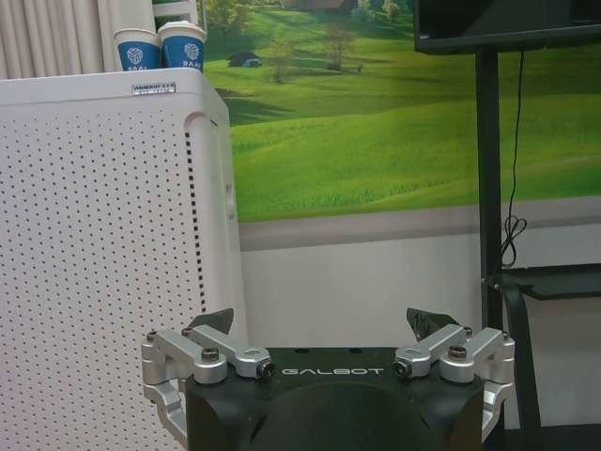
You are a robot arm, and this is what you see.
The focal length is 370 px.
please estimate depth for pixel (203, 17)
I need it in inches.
The camera is 40.2 inches from pixel (203, 17).
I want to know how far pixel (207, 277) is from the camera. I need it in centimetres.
Maybe 62.0 centimetres.
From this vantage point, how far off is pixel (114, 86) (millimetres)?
Somewhere near 579 millimetres.
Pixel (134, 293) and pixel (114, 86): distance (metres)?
Close to 0.333 metres.
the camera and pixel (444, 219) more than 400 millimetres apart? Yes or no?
yes
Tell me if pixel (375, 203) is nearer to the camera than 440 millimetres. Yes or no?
no
